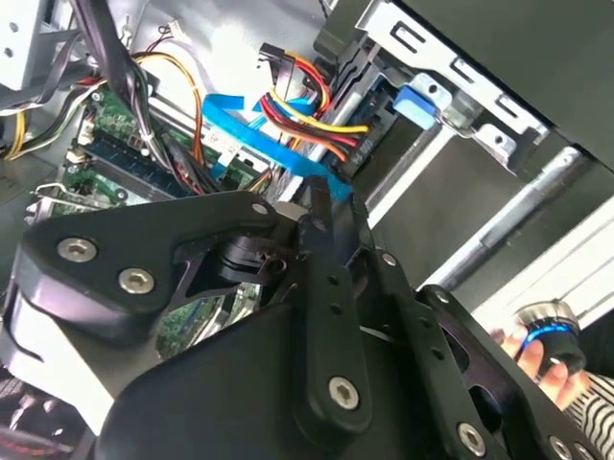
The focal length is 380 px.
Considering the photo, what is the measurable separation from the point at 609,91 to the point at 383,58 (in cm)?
8.3

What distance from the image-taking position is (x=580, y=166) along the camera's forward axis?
0.145m

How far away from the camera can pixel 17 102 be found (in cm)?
20.3

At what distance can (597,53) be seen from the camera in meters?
0.123

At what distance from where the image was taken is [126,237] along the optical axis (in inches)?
3.00

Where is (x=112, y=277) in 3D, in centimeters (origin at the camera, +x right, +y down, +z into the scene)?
(-3.4, 0.9, 6.7)

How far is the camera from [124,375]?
6.3 centimetres

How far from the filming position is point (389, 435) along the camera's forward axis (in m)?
0.067

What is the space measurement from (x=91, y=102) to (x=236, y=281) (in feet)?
0.858

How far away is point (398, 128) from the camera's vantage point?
15.9 cm

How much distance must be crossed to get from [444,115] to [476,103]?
0.042 ft

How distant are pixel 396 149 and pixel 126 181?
235mm

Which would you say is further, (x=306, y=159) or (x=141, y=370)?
(x=306, y=159)

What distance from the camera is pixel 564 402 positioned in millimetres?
396

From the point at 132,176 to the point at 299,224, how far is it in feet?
0.745

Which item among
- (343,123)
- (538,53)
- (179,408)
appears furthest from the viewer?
(343,123)

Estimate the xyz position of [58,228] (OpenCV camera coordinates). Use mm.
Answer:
(-46, 0, 70)

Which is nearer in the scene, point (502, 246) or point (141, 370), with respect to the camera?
point (141, 370)

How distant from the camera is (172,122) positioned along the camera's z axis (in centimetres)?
31.0

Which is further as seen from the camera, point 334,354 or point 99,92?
point 99,92

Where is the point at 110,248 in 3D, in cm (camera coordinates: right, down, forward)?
(-3.7, 0.4, 7.2)

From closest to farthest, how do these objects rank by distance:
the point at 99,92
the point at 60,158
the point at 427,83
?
the point at 427,83 < the point at 99,92 < the point at 60,158

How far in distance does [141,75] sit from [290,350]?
0.710 ft
